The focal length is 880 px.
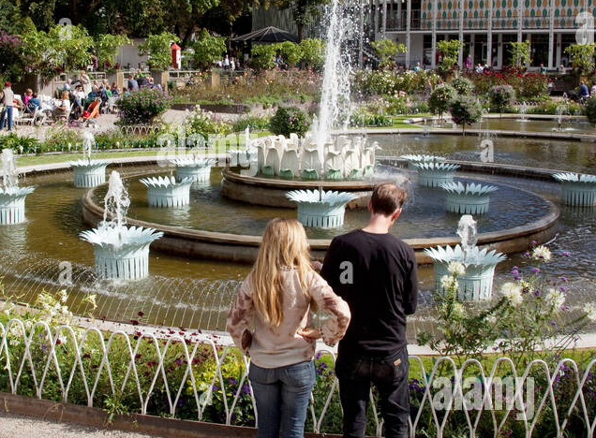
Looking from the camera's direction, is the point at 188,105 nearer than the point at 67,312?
No

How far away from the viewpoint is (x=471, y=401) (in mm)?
6291

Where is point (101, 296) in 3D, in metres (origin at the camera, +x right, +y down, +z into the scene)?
(-2.30, 0.91, 10.13)

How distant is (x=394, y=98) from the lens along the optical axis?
37.3m

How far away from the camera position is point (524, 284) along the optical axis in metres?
6.77

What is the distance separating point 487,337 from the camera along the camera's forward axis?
21.5 feet

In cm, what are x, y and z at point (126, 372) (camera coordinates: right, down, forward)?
(-130, 116, 658)

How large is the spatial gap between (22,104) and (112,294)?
67.0ft

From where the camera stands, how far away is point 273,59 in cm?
4291

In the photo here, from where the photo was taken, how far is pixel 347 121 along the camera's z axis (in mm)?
28554

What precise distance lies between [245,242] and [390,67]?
39.4m

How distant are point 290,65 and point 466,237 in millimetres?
35010

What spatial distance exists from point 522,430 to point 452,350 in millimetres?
717

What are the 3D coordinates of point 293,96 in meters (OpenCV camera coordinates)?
(-0.19, -4.91, 35.27)

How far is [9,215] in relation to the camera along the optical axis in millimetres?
13875

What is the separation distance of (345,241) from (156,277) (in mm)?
6421

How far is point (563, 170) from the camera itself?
22.0m

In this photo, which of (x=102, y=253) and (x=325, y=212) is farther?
(x=325, y=212)

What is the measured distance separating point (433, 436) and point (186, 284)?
512cm

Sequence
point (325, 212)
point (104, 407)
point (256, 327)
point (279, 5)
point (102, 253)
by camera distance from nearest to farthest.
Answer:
1. point (256, 327)
2. point (104, 407)
3. point (102, 253)
4. point (325, 212)
5. point (279, 5)

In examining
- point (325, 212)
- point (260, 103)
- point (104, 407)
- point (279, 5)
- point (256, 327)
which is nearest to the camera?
point (256, 327)

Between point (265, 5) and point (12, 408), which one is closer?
point (12, 408)

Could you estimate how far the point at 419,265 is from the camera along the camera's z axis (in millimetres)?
11746
